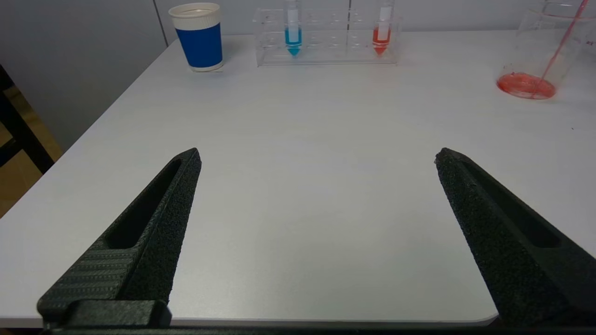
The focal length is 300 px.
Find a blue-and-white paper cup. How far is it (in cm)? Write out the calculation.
Position in the image: (195, 16)
Opposite edges: (179, 38), (221, 36)
Size in pixels = sqrt((221 - 179)^2 + (38 - 36)^2) = 42 px
Physical size: about 6.5 cm
Distance from the camera = focal length * physical size / size in pixels = 300 * 6.5 / 42 = 46.4 cm
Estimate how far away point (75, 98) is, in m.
0.789
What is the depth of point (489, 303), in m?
0.204
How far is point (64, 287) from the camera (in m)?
0.065
